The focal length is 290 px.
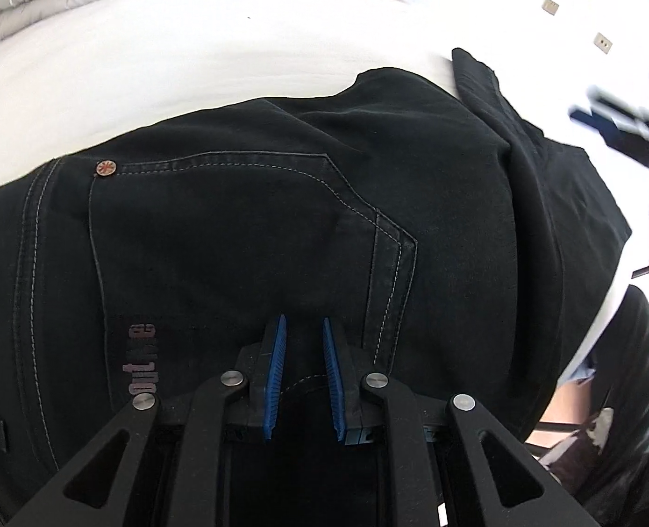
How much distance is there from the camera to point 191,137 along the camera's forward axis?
0.446 feet

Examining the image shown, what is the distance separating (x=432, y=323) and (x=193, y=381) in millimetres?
114

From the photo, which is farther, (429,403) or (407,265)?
(407,265)

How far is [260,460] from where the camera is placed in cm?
10.0

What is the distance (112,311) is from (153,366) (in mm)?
31

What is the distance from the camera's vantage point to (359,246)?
0.139 m

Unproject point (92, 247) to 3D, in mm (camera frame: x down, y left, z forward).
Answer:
(-7, 109, 105)

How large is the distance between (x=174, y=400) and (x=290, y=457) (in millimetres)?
61

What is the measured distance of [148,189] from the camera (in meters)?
0.119

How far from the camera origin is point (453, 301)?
14.0cm

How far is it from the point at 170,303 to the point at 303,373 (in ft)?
0.214

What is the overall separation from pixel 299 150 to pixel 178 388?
0.129 metres

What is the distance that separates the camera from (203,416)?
0.199ft

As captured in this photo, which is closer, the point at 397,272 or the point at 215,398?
the point at 215,398

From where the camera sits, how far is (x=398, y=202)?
150 millimetres

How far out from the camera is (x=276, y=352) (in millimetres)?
97

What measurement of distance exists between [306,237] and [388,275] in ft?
0.141

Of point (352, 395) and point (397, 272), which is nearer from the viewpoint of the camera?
point (352, 395)

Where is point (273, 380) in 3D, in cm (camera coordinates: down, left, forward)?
(3.6, 1.5, 8.3)

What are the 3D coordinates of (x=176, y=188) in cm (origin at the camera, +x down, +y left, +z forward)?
(-3.6, 7.1, 12.3)

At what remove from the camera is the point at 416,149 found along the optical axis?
0.531 ft
